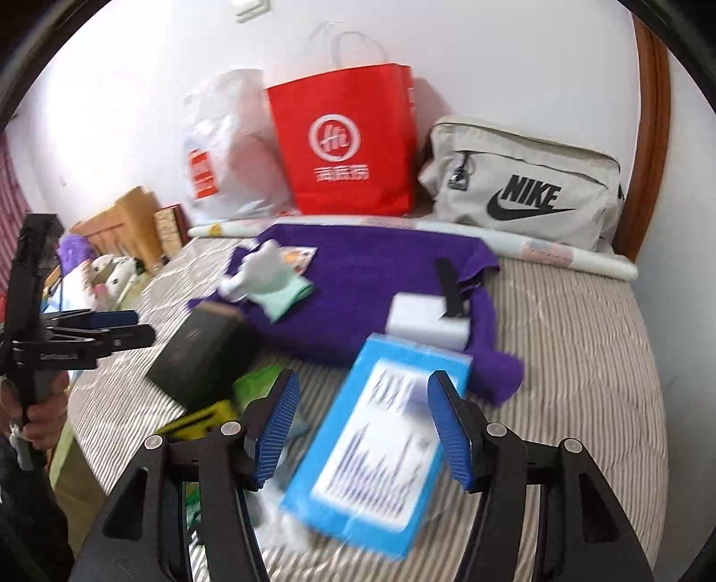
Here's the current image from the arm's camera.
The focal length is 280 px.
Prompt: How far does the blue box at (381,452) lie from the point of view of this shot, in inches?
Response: 6.3

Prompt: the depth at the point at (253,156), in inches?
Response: 17.1

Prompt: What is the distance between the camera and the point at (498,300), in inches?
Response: 12.5

